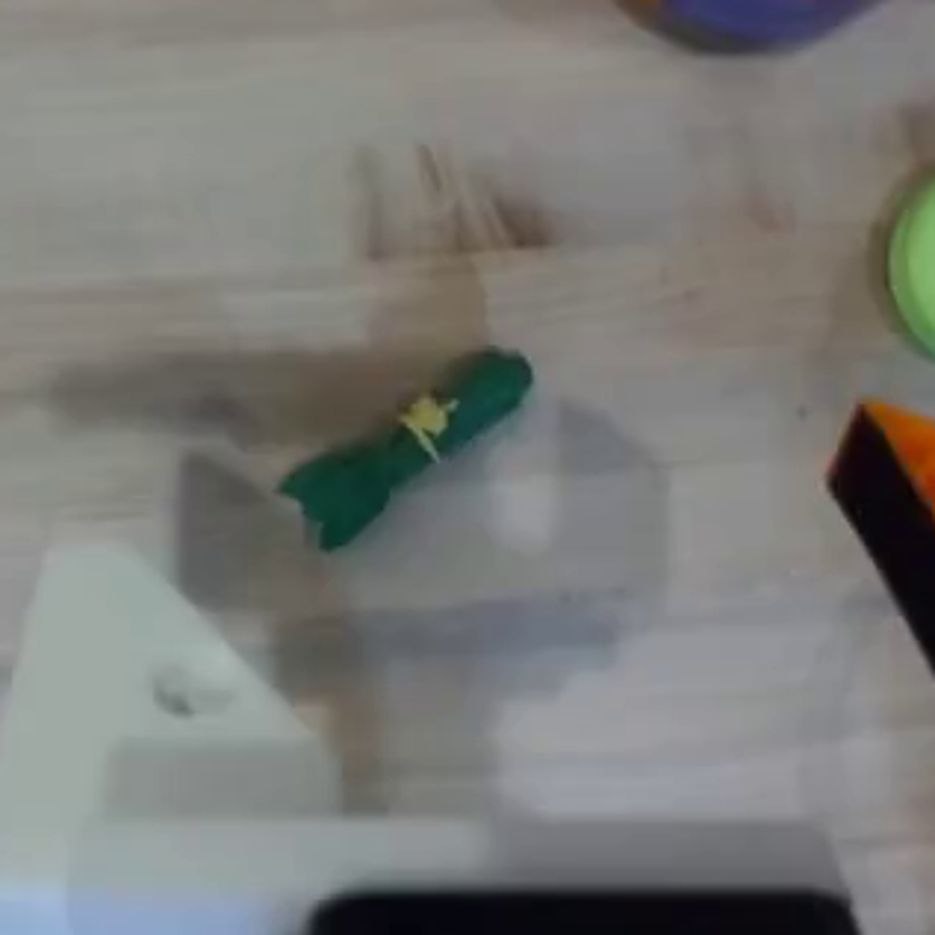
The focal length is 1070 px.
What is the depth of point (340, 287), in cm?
42.8
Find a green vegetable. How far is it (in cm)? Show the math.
Position in the image: (408, 452)
Endpoints: (305, 516), (529, 363)
Size in pixels = sqrt((529 - 305)**2 + (516 - 363)**2) = 271 px
True size ~ 10.6 cm
Distance = focal length * true size / size in pixels = 1070 * 10.6 / 271 = 41.9 cm
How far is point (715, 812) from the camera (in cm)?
41.6
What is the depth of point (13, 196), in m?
0.42
